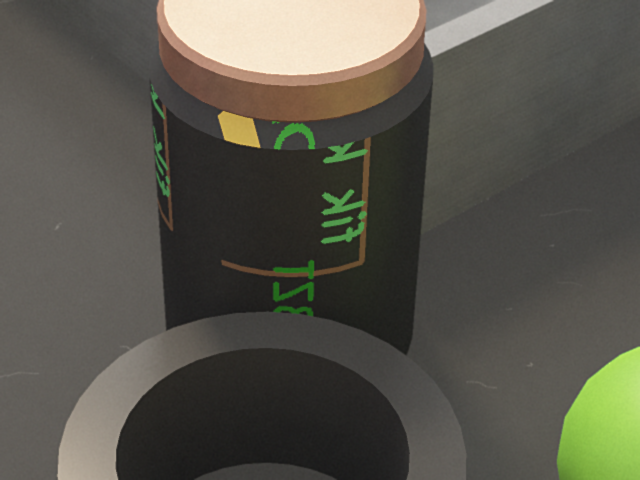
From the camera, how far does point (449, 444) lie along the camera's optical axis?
397mm

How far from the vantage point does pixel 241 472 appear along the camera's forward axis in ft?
1.48

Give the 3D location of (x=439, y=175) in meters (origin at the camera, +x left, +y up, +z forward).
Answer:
(-0.041, 0.022, 0.524)

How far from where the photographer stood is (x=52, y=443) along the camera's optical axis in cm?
45.9

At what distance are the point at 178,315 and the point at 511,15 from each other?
15.1cm

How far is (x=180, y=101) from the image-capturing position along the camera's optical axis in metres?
0.41

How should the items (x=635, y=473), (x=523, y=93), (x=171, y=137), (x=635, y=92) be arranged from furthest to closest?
(x=635, y=92)
(x=523, y=93)
(x=171, y=137)
(x=635, y=473)

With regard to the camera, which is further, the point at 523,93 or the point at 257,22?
the point at 523,93

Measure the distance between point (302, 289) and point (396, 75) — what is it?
69 millimetres

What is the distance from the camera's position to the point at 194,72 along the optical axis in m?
0.40

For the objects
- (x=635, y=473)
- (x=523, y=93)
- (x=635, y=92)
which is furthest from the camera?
(x=635, y=92)

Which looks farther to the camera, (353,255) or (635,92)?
(635,92)

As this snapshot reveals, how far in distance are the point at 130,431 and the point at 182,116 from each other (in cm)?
8.5

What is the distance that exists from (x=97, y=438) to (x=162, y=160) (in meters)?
0.08

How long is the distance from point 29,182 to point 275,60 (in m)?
0.19

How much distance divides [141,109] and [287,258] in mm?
187

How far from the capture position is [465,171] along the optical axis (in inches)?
21.01

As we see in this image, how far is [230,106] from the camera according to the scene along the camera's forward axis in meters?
0.40

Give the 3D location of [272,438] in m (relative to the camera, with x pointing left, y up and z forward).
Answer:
(0.014, -0.058, 0.447)

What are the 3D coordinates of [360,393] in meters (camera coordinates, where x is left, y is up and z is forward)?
(-0.011, -0.042, 0.420)

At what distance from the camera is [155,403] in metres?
0.42

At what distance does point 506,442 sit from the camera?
1.517ft
